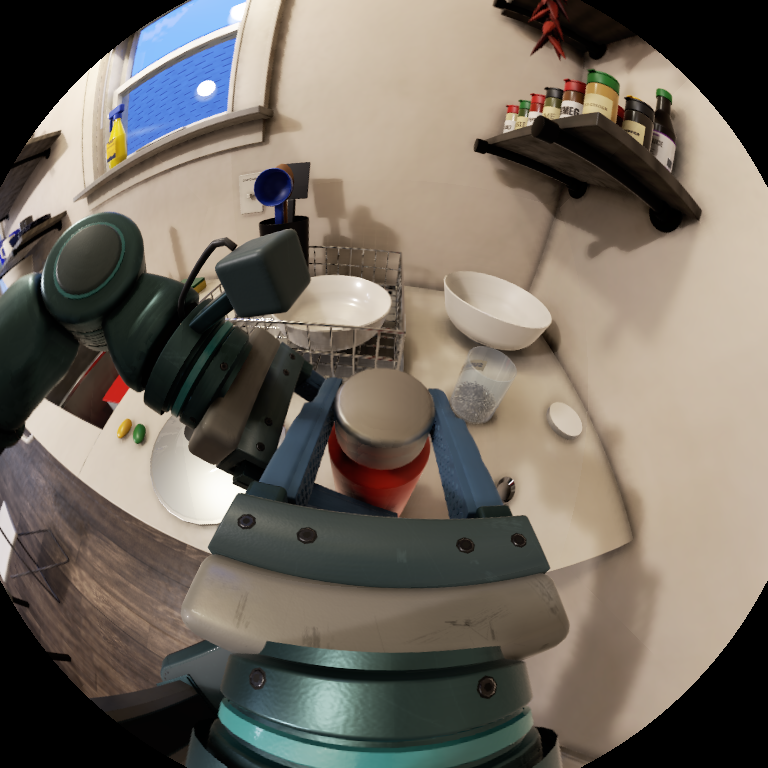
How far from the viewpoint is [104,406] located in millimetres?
430

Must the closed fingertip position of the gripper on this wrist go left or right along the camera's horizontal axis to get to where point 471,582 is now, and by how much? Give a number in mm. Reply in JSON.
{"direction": "right", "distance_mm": 18}

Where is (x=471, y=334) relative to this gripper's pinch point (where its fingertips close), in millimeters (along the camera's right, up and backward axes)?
(162, 99, -290)

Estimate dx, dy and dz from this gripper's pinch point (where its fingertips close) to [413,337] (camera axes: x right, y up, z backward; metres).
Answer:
(0.058, 0.098, -0.333)

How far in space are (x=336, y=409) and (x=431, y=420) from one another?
0.162 ft

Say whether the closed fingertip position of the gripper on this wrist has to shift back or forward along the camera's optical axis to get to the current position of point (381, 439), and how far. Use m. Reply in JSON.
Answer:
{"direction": "back", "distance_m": 0.047}

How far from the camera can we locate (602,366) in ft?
1.212

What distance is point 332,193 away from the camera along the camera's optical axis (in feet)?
1.653

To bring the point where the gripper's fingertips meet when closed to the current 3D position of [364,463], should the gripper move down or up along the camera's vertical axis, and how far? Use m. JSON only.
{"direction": "down", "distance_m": 0.036}

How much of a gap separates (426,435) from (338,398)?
1.97 inches

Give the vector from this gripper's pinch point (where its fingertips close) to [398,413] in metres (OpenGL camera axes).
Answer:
(0.007, -0.008, 0.036)

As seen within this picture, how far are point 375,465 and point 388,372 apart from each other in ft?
0.179

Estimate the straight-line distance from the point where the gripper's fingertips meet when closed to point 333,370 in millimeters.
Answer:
208

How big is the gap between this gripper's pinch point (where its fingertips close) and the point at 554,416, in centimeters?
35.5

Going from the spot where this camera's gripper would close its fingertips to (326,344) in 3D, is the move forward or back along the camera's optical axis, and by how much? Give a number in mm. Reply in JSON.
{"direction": "forward", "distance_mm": 186}

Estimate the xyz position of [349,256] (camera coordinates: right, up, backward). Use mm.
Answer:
(-91, 337, -626)

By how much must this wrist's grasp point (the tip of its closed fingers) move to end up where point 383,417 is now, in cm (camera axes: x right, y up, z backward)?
(0.0, -1.0, 3.8)

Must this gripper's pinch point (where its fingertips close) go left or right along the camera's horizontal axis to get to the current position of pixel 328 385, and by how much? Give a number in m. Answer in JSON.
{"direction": "left", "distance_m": 0.033}

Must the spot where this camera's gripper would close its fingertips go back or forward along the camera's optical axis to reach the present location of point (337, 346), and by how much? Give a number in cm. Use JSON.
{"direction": "forward", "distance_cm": 19.4}

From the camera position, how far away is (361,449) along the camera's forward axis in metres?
0.126
